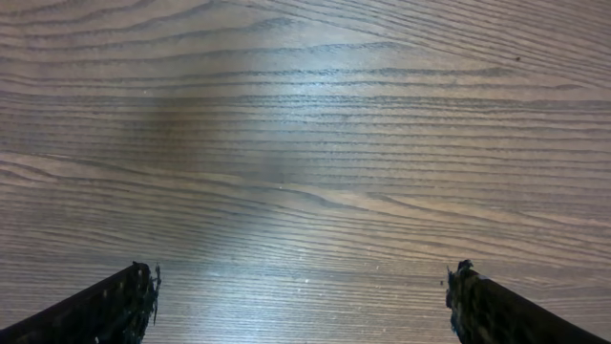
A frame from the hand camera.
### Which is farther away in this picture, point (285,53) or point (530,105)?
Point (530,105)

### Tell me which of point (411,288) and point (367,77) is more distant from the lens.
Point (411,288)

### Depth estimate for point (566,81), please.
27 cm

### From the camera's point of view, is point (326,239) more than 50 cm away?
No

